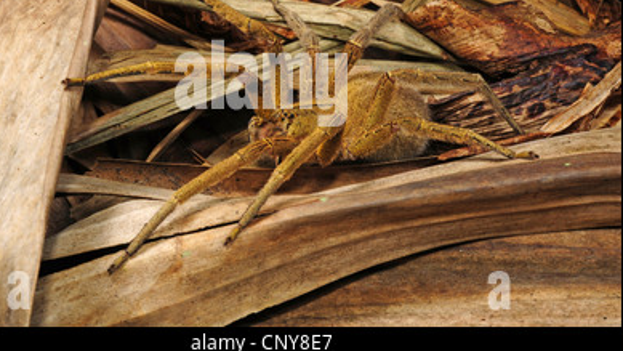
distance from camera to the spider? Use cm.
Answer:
22.0
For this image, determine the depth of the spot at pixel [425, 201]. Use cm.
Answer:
18.5
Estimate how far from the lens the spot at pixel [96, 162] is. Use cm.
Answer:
22.1
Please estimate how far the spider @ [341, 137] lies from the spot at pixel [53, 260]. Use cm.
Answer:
7.0
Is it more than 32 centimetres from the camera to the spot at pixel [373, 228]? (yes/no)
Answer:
no
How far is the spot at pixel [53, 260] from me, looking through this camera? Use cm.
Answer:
19.3
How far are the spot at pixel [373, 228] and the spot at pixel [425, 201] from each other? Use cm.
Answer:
1.1
